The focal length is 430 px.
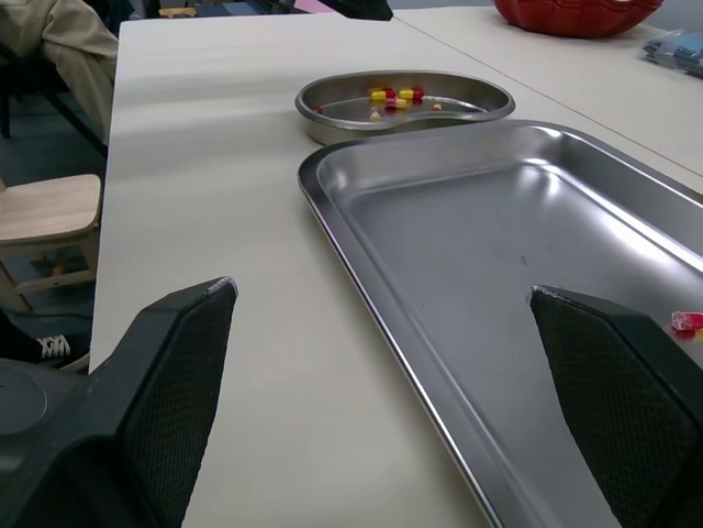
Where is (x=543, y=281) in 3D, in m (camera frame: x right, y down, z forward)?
(0.095, 0.007, 0.213)

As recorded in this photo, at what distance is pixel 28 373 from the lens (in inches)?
12.16

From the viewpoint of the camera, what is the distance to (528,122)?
30.1 cm

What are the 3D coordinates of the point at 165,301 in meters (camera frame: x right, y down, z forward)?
(-0.035, 0.007, 0.080)

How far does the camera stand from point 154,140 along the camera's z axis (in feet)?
1.063

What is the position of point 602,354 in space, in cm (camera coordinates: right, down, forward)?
(4.3, 1.5, 7.4)

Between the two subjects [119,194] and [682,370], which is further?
[119,194]

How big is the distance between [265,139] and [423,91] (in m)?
0.161

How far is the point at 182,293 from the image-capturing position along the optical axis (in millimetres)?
86

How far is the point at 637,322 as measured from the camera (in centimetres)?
7.2

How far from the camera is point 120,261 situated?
21.8 centimetres

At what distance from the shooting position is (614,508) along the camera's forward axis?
2.79 inches

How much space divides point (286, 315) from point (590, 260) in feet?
0.533

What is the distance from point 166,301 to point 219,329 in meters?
0.014

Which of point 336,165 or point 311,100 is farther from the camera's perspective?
point 311,100

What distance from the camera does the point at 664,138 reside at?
36.0 centimetres

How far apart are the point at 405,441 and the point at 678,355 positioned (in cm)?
10.1

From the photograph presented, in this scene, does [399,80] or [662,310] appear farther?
[399,80]

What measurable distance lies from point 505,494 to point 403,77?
1.184 feet

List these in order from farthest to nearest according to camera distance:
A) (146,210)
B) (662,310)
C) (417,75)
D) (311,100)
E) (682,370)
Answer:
(417,75) → (311,100) → (146,210) → (662,310) → (682,370)

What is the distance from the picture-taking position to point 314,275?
0.212m

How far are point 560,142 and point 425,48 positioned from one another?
31.1cm

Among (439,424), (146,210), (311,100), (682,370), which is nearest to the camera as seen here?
(682,370)
